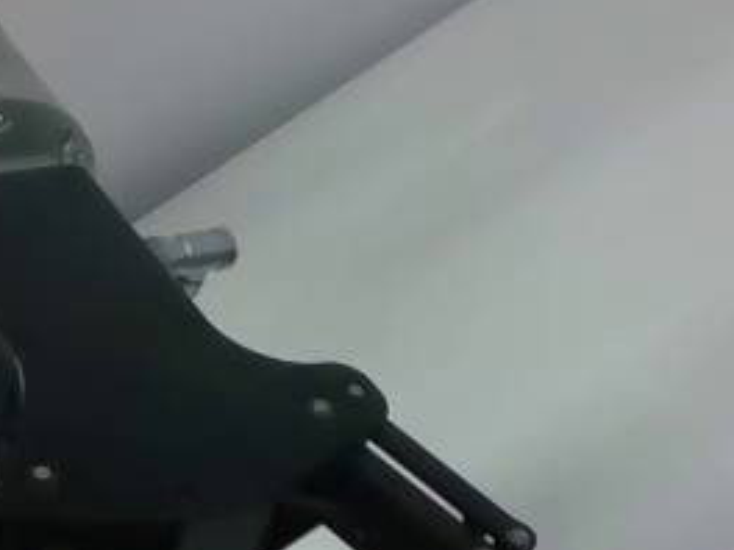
Roughly how much farther back than the spot at <704, 423> is the spot at <212, 298>?
[1] 22 centimeters
[2] 10 centimeters
Answer:
1
depth from camera for the spot at <729, 506>
[1] 44 centimeters
[2] 10 centimeters
[3] 21 centimeters
Answer:
1
Estimate how far from the lens the spot at <243, 262> is.
[1] 142 centimeters
[2] 70 centimeters
Answer:
2
